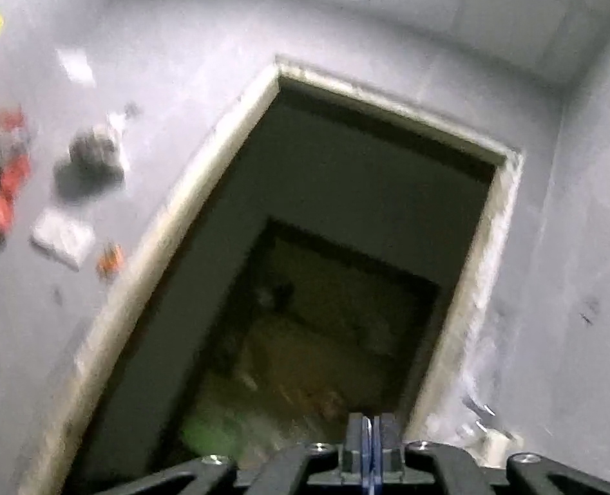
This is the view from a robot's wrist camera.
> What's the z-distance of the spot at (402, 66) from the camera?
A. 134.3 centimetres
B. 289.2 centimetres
A. 134.3 centimetres
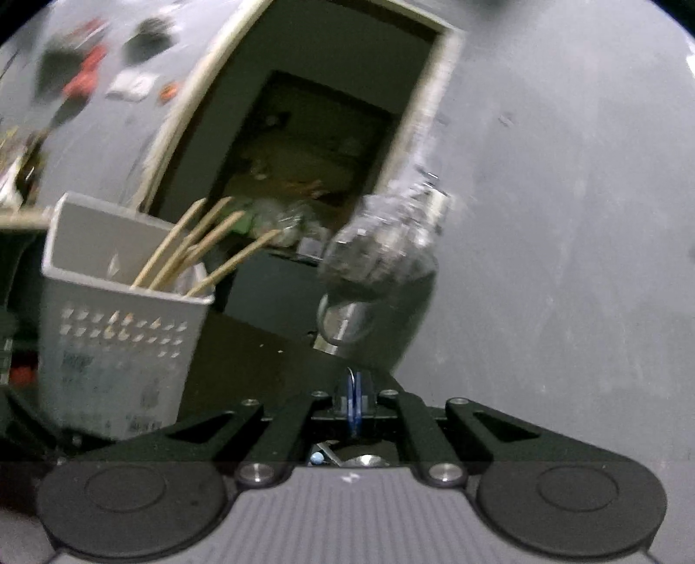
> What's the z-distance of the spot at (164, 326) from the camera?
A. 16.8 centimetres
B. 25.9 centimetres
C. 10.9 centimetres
A. 16.8 centimetres
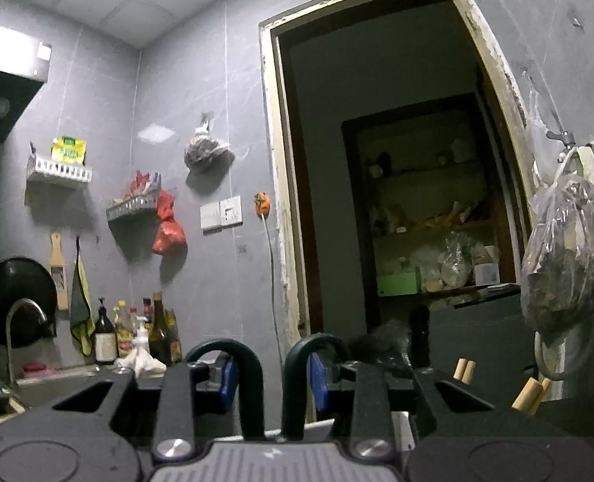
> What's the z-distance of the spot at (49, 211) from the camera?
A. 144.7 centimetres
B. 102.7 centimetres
B. 102.7 centimetres
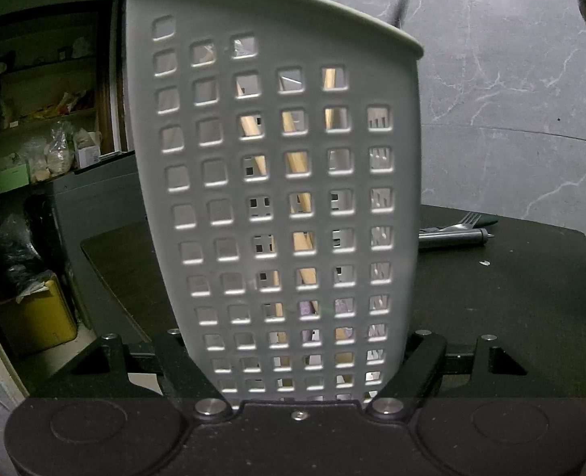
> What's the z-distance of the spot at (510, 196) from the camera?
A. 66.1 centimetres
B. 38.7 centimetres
B. 38.7 centimetres
